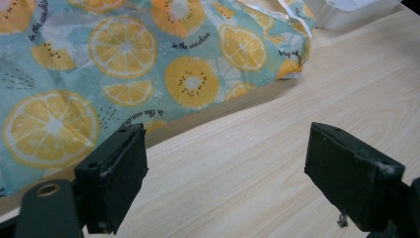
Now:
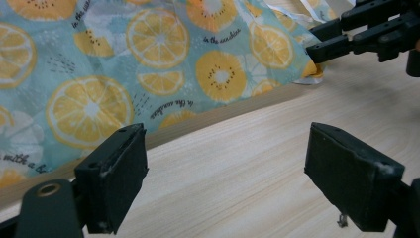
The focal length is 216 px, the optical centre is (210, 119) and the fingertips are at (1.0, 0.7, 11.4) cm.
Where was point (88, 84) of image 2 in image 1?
[49, 99]
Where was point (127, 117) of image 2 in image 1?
[93, 132]
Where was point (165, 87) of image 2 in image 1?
[133, 98]
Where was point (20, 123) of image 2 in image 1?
out of view
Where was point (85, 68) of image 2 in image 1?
[46, 83]
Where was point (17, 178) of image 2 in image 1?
out of view
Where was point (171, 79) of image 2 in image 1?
[139, 89]
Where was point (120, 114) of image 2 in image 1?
[85, 129]
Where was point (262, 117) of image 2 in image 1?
[239, 118]
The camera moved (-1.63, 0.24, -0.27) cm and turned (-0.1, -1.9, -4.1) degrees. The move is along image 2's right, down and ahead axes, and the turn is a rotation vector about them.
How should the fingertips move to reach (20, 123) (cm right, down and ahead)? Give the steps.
In image 1: out of view, so can't triangulate
Estimated depth ≈ 14.5 cm
Right of the camera = (x − centre x) × depth ÷ focal length = (20 − 210) × 14.5 ÷ 216 = -12.8 cm
Down from the camera = (y − centre y) × depth ÷ focal length = (123 − 119) × 14.5 ÷ 216 = 0.3 cm
From the fingertips = (right, down, depth) − fingertips = (-12.8, 0.3, 14.5) − (1.0, 0.7, 11.4) = (-13.8, -0.4, 3.1) cm
If I closed now, would that point be between the fingertips? no
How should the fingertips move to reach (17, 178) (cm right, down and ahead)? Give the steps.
In image 1: out of view, so can't triangulate
Estimated depth ≈ 13.4 cm
Right of the camera = (x − centre x) × depth ÷ focal length = (17 − 210) × 13.4 ÷ 216 = -12.0 cm
Down from the camera = (y − centre y) × depth ÷ focal length = (178 − 119) × 13.4 ÷ 216 = 3.7 cm
From the fingertips = (right, down, depth) − fingertips = (-12.0, 3.7, 13.4) − (1.0, 0.7, 11.4) = (-13.0, 3.0, 2.0) cm
If I closed now, would that point be between the fingertips? no
